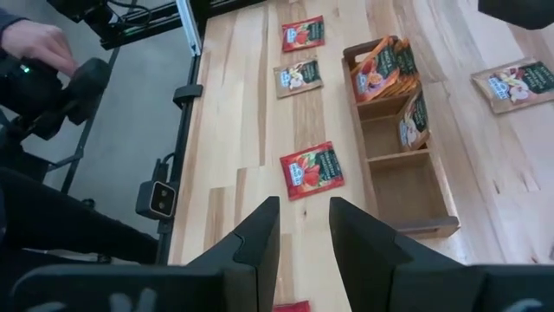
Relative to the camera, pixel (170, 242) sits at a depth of 40cm.
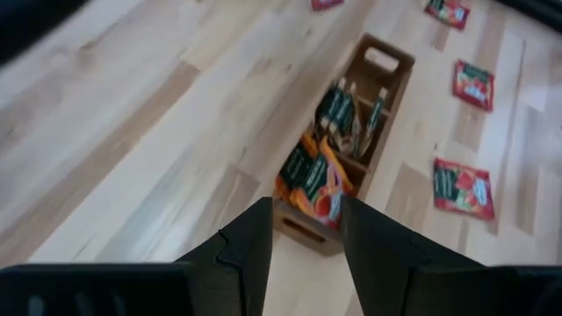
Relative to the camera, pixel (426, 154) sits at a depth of 36cm.
